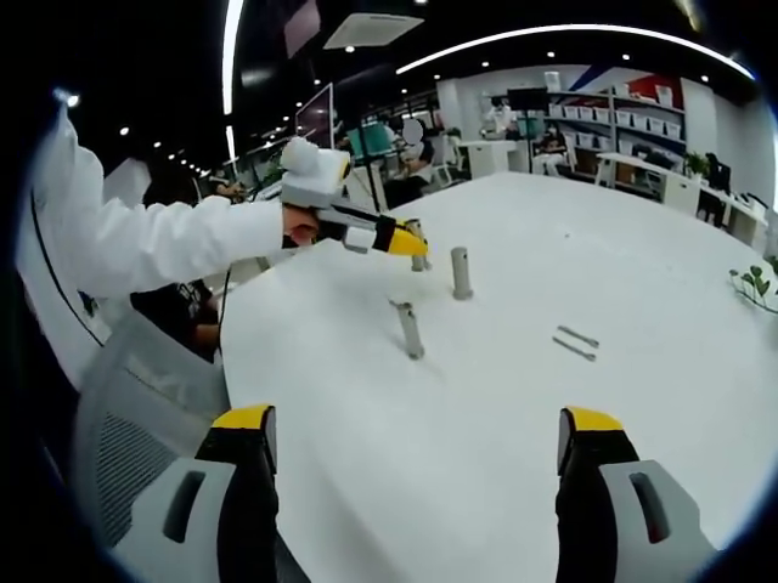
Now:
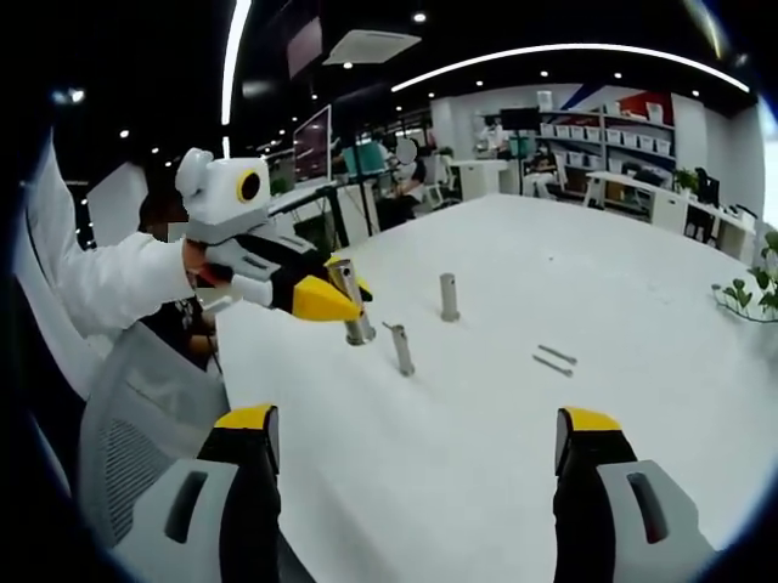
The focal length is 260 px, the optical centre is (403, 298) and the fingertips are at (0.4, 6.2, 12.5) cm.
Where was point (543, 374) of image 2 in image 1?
[563, 358]
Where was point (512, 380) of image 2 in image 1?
[530, 364]
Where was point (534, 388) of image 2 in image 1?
[551, 372]
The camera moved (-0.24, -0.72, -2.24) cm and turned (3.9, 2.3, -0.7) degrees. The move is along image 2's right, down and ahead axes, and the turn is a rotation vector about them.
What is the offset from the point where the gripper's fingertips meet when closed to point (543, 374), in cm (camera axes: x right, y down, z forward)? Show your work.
Match in image 1: (563, 358)
Lens distortion: too large to triangulate
Depth by eye ~ 24.1 cm
Right of the camera ~ 14.9 cm
Down from the camera ~ 8.2 cm
From the fingertips = (right, down, depth) - fingertips = (14.9, 8.2, 24.1) - (0.4, 6.2, 12.5) = (14.5, 2.0, 11.6) cm
Between the fingers? no
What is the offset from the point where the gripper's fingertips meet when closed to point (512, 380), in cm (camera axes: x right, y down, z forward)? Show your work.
Match in image 1: (530, 364)
Lens distortion: too large to triangulate
Depth by eye ~ 24.4 cm
Right of the camera ~ 11.2 cm
Down from the camera ~ 8.6 cm
From the fingertips = (right, down, depth) - fingertips = (11.2, 8.6, 24.4) - (0.4, 6.2, 12.5) = (10.8, 2.4, 11.9) cm
Between the fingers? no
